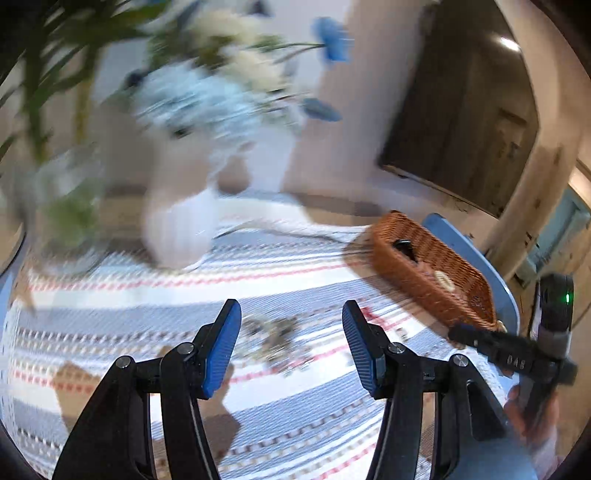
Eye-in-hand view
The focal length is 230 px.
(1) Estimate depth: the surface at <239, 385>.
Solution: 181 mm
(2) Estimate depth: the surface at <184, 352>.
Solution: 70 mm
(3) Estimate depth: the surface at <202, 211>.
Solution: 219 mm
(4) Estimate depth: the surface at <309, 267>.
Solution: 341 mm
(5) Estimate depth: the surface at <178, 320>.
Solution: 210 mm
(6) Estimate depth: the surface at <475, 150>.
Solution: 364 mm
